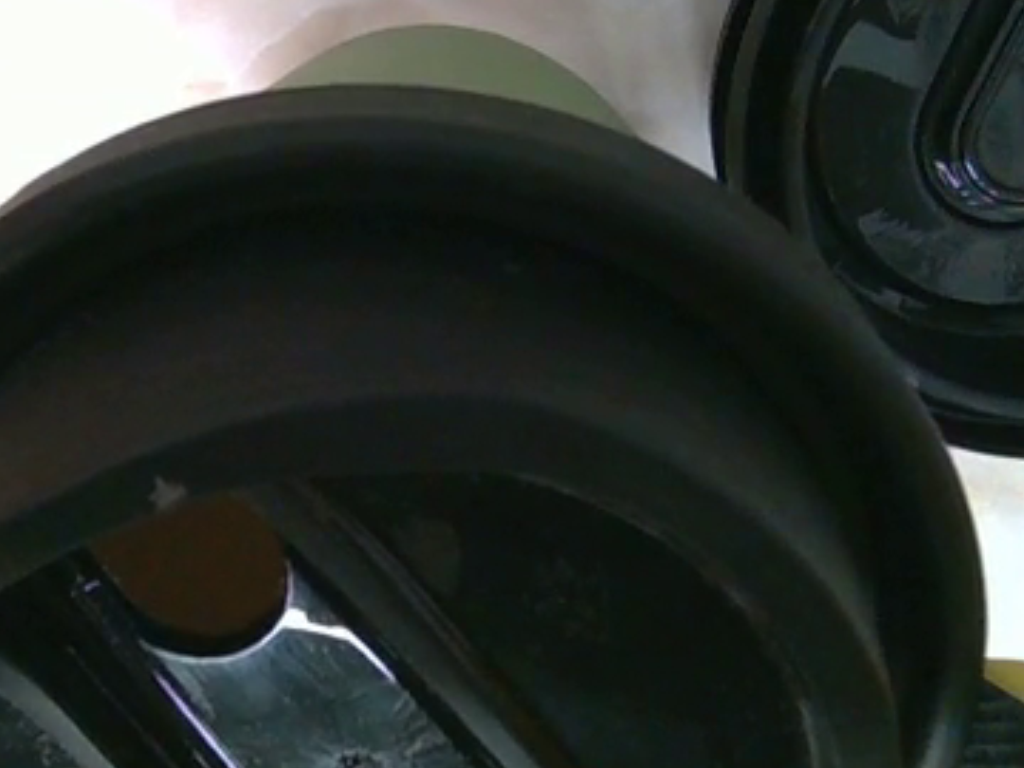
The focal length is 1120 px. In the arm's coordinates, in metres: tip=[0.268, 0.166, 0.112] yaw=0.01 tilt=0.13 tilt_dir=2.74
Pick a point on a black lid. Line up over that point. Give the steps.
Black lid: at (1005, 75)
Where the gripper would land: (383, 716)
Gap right in the image ~ 0.075 m
Gap up in the image ~ 0.037 m
Image right, in the arm's axes = (cos(yaw), sin(yaw)) = (cos(0.01), sin(0.01)) = (1.000, 0.010)
Image up, in the arm's axes = (-sin(yaw), cos(yaw)) = (-0.010, 1.000)
Move = gap right * image right + gap up * image up = 0.075 * (1.000, 0.010) + 0.037 * (-0.010, 1.000) = (0.075, 0.038) m
Target = tip + move = (0.268, 0.166) + (0.075, 0.038) = (0.343, 0.204) m
Distance to move = sqrt(0.075**2 + 0.038**2) = 0.084 m
Lined up already (within 0.02 m)? 0.084 >= 0.02, so no
